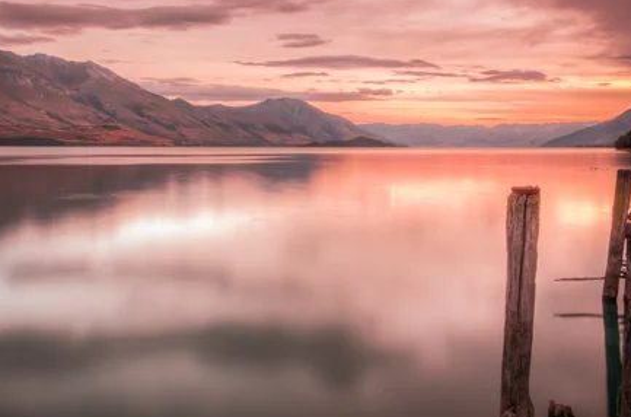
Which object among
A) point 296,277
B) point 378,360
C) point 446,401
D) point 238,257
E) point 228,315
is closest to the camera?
point 446,401

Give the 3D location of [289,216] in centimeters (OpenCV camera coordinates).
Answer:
(-193, 59, 4590)

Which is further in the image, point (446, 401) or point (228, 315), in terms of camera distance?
point (228, 315)

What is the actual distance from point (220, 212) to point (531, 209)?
39.4 meters

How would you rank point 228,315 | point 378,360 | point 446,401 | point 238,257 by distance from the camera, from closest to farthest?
point 446,401, point 378,360, point 228,315, point 238,257

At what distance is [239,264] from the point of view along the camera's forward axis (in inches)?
1082

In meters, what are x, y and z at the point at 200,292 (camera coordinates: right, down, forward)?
(-4.05, 2.94, 21.95)

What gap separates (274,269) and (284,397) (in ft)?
46.9

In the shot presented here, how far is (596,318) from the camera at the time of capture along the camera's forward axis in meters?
19.0

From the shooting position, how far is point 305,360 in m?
14.7

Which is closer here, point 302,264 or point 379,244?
point 302,264

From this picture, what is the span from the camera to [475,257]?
99.2 ft

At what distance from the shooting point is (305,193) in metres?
67.4

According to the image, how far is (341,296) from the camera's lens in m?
21.6

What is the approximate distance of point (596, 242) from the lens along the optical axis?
115 feet

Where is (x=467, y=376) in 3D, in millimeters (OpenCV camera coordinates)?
(3293, 3667, 13964)

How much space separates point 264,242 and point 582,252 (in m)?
16.1

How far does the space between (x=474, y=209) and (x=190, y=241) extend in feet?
86.4

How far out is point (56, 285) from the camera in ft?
72.9

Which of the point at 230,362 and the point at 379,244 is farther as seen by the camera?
the point at 379,244

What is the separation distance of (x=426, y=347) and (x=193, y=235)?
888 inches

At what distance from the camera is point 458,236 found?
36806 mm

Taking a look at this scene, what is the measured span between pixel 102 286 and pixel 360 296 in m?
9.20
